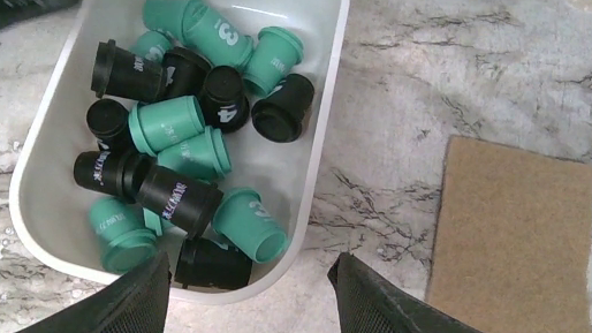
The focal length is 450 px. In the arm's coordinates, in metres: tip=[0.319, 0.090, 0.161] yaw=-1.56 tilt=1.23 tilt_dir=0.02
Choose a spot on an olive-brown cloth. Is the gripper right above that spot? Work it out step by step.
Olive-brown cloth: pixel (514, 233)
Going straight down, the gripper lands at: (253, 323)
Gap right in the image ≈ 0.175 m
Gap up in the image ≈ 0.058 m
Image right, in the arm's axes = (cos(yaw), sin(yaw)) = (cos(-1.56), sin(-1.56)) = (0.011, -1.000)
Image up, in the arm's axes = (-sin(yaw), cos(yaw)) = (1.000, 0.011)
Move = gap right · image right + gap up · image up = 0.175 · (0.011, -1.000) + 0.058 · (1.000, 0.011) = (0.060, -0.174) m
New position = tip + move = (0.319, 0.090) + (0.060, -0.174) = (0.379, -0.084) m
Length of the move = √(0.060² + (-0.174)²) = 0.184 m
Lined up (within 0.02 m)? 0.184 ≥ 0.02, so no
